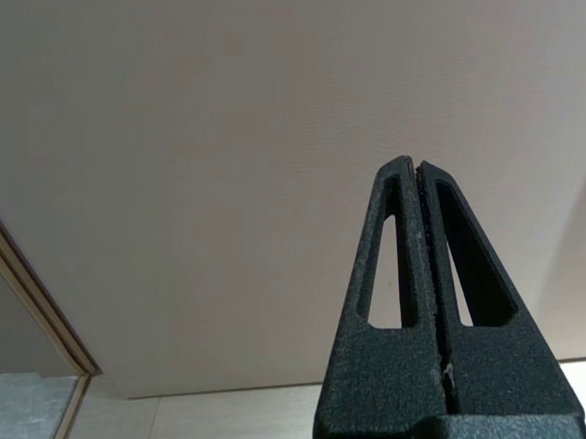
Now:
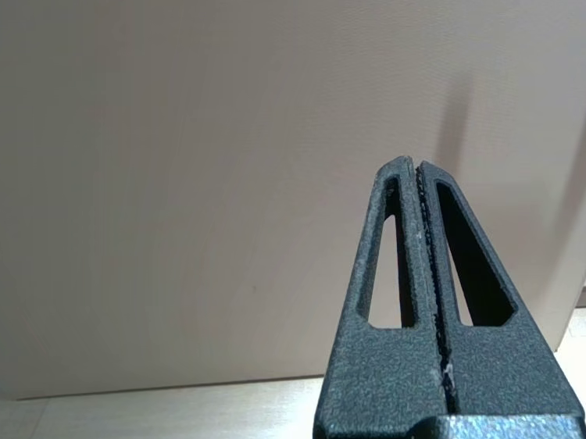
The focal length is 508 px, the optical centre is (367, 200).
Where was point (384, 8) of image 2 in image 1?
[584, 6]
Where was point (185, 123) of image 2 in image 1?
[366, 119]
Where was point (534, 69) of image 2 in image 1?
out of view
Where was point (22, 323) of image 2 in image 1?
[153, 322]
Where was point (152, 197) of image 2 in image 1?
[314, 194]
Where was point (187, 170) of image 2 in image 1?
[355, 167]
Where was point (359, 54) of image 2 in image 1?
[550, 51]
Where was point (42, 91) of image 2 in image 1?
[234, 86]
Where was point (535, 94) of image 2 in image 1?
out of view
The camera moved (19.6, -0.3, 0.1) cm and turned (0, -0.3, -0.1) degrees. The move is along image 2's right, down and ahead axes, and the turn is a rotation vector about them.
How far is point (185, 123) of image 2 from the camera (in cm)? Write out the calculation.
Match in image 1: (366, 119)
Lens distortion: small
Without the rotation = (366, 119) rotated by (0, 0.3, 0.1) degrees = (369, 119)
Shift in x = 369 − 185 = 184 px
Pixels from centre = 369 − 367 = 2 px
Depth = (focal length × move right − pixels from centre × move ahead) ÷ shift = (508 × 19.6 − 2 × 0.1) ÷ 184 = (9956.8 − 0.2) ÷ 184 = 9956.6 ÷ 184 = 54.1 cm
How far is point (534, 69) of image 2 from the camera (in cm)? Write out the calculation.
Match in image 1: out of view, so can't triangulate
Estimated depth ≈ 53.5 cm
